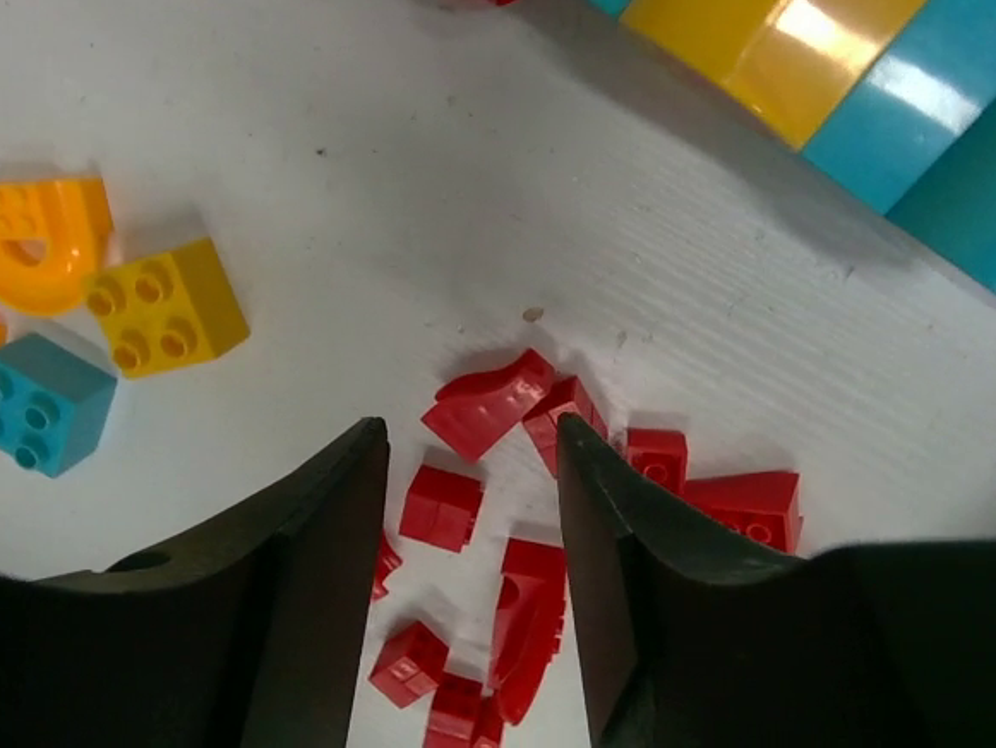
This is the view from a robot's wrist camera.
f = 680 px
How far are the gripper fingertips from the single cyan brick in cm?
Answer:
13.7 cm
